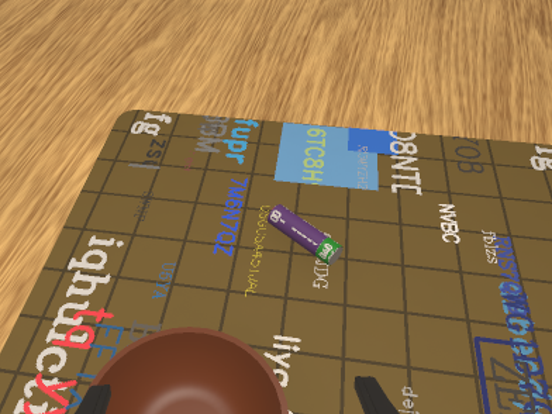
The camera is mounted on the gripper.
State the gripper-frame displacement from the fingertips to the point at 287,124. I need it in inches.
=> It's 1.9 in to the right, 1.7 in up and 10.8 in forward.
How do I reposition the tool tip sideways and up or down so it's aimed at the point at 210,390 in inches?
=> Move 0.4 in to the left and 2.5 in down to align with the point at 210,390.
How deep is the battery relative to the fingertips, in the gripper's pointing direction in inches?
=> 6.3 in.
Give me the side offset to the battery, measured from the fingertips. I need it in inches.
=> About 1.8 in to the right, I think.
